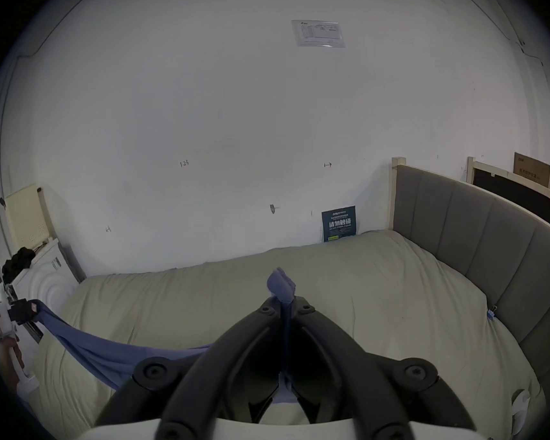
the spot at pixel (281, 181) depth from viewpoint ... 30.4 inches
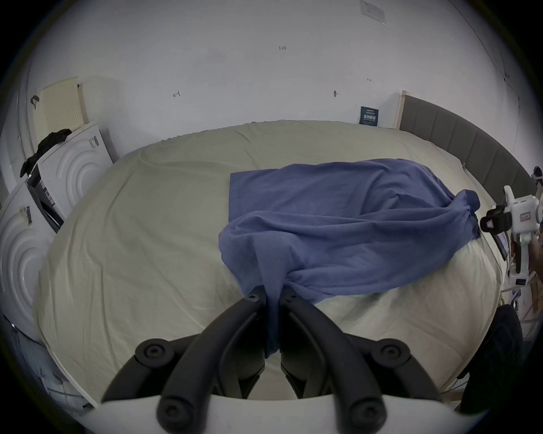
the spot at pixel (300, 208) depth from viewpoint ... 10.1 inches
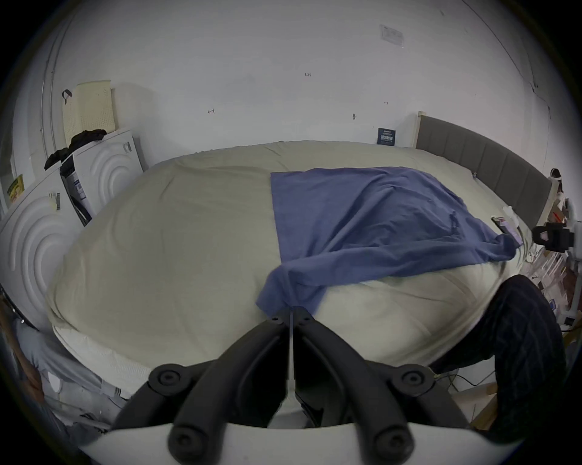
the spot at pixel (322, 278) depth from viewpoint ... 8.2 inches
